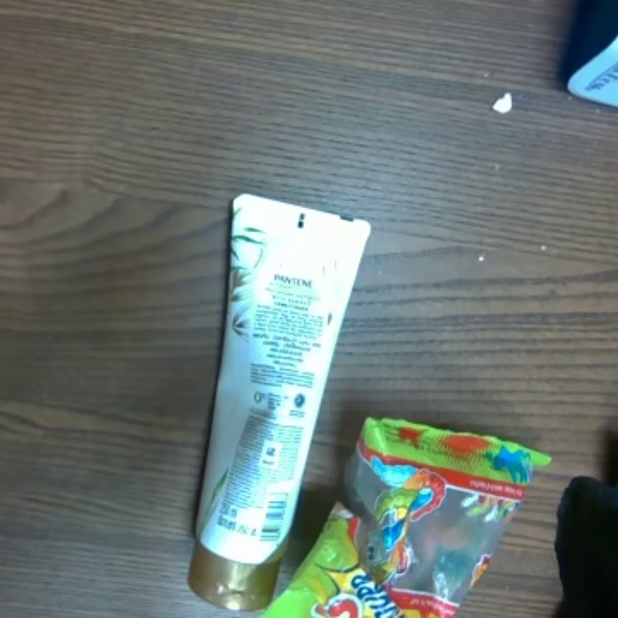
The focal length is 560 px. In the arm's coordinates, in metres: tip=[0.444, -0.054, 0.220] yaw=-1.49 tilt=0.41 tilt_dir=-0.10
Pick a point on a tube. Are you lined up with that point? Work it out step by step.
Tube: pixel (297, 246)
Where the gripper would land: (224, 350)
Offset right in the image: about 0.040 m
Offset up in the image: about 0.058 m
Image right, in the arm's axes = (cos(yaw), sin(yaw)) = (cos(-1.49), sin(-1.49)) = (0.081, -0.997)
Image up, in the arm's axes = (-sin(yaw), cos(yaw)) = (0.997, 0.081)
Move = offset right * image right + offset up * image up = 0.040 * (0.081, -0.997) + 0.058 * (0.997, 0.081) = (0.061, -0.035) m
Goal = tip + move = (0.444, -0.054) + (0.061, -0.035) = (0.505, -0.089) m
Distance to move = sqrt(0.061^2 + (-0.035)^2) = 0.070 m
Lined up (within 0.02 m)? 0.070 >= 0.02, so no
